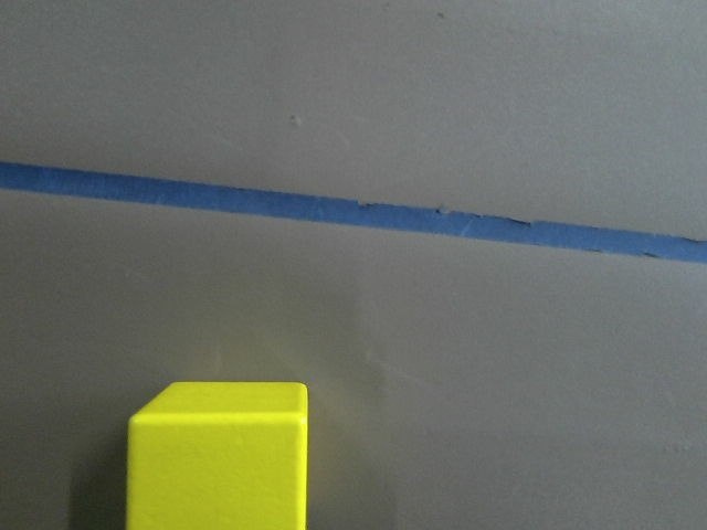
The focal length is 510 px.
depth of the spot at 547,505
Answer in cm. 20.5
Give the depth of the spot at 57,188 relative to the camera. Answer in cm. 18.8
Tell me how far it is between the spot at 348,356 and the spot at 547,505. Answer in cm. 10.0
How far is the spot at 624,342 from where the picture was taken (cm)? 20.8
